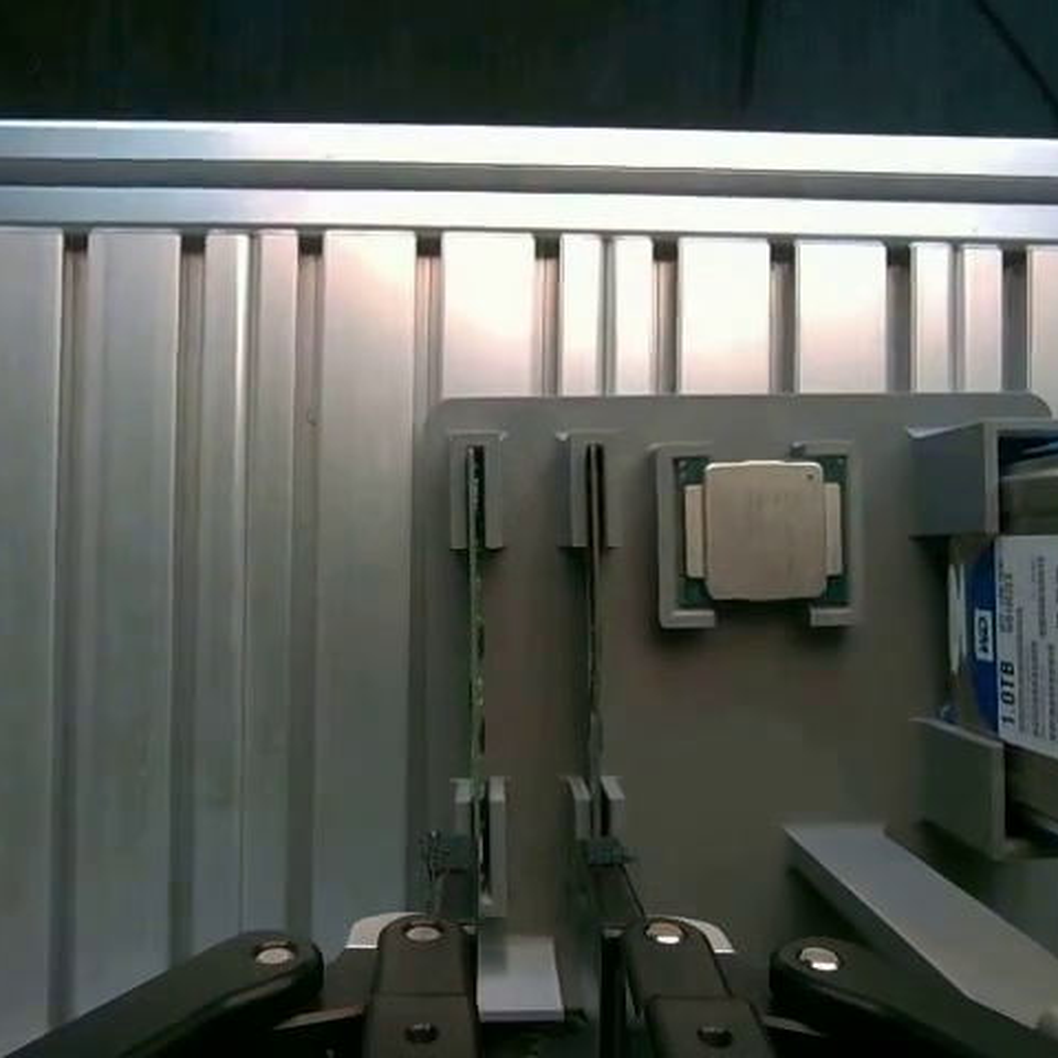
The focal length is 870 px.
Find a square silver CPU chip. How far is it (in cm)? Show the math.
Position in the image: (765, 508)
Opposite edges: (765, 461), (765, 600)
Size in the image = 600 - 461 = 139 px
True size ≈ 4.3 cm
Distance = focal length * true size / size in the image = 870 * 4.3 / 139 = 26.9 cm
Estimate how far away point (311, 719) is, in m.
0.288
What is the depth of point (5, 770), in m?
0.287
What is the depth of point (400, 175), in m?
0.293
